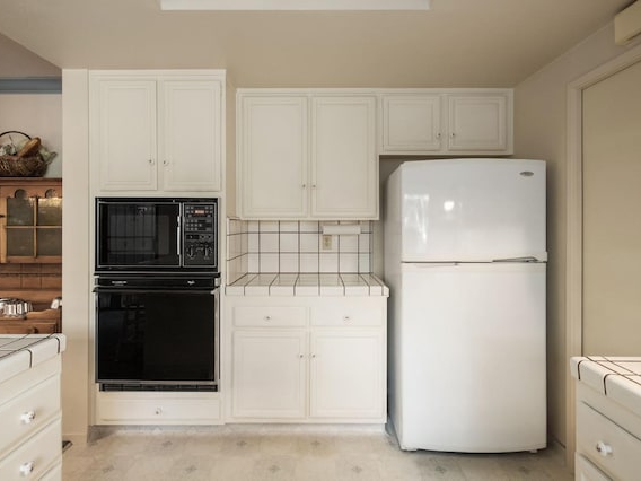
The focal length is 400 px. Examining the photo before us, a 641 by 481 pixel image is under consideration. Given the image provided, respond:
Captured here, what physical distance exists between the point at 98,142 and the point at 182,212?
67 centimetres

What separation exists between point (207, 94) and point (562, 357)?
2541 mm

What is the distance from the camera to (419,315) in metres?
2.20

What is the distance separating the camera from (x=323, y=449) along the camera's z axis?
7.54 ft

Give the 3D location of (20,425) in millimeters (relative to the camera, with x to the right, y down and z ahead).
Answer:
(-879, 541, 1136)

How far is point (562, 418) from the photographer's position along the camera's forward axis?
2.25 meters

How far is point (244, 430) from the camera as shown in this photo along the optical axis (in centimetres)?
246

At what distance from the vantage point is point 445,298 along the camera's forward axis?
2.18 metres

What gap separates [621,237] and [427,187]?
0.91 m

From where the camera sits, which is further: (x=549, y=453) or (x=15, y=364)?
(x=549, y=453)

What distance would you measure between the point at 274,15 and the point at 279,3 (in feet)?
0.19

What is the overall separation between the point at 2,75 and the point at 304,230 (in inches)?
97.7

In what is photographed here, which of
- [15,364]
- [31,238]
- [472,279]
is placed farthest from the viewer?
[31,238]

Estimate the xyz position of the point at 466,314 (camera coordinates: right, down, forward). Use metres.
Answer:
(0.79, 0.40, 2.18)

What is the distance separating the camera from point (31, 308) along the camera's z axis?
2.84 metres

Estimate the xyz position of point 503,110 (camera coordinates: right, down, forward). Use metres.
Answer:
(1.23, -0.87, 2.71)

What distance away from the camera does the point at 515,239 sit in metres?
2.18

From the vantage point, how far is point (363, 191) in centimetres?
268

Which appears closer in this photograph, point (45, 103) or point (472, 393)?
point (472, 393)

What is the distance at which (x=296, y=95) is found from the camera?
8.68 feet

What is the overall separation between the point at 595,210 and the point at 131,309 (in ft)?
8.46

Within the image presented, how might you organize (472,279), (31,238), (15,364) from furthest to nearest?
1. (31,238)
2. (472,279)
3. (15,364)

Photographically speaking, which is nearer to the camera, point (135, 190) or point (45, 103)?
point (135, 190)
